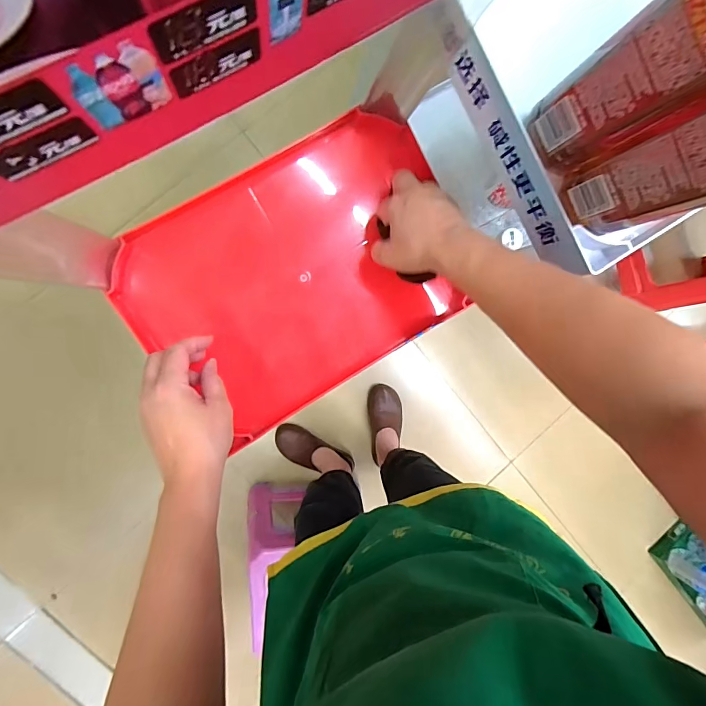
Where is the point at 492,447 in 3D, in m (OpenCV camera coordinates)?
(0.419, 0.285, 1.237)

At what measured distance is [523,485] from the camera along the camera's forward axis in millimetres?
1201

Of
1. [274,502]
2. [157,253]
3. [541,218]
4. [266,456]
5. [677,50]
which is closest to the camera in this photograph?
[677,50]

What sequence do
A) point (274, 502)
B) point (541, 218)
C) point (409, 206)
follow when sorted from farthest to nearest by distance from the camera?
1. point (274, 502)
2. point (409, 206)
3. point (541, 218)

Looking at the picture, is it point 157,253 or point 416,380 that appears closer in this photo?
point 157,253

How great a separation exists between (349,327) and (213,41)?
0.304m

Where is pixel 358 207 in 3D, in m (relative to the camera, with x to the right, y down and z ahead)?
(0.006, -0.155, 0.439)

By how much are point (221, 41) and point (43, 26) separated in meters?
0.071

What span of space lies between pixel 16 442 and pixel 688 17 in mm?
1531

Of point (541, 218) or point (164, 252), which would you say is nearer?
point (541, 218)

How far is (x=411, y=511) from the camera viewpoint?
543 mm

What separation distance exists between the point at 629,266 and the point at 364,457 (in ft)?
2.956

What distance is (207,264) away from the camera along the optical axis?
1.427ft

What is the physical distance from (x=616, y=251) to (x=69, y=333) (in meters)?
1.364

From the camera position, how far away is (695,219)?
49.73 inches

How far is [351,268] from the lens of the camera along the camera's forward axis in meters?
0.449

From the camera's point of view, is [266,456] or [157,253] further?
[266,456]

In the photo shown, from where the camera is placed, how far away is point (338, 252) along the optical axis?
446 millimetres

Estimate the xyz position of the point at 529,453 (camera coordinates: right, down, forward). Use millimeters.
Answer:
(512, 292, 1194)

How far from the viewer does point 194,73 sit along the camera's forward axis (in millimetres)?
188

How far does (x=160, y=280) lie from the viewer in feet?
1.391

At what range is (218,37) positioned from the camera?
17.4 cm

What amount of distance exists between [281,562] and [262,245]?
1.494ft
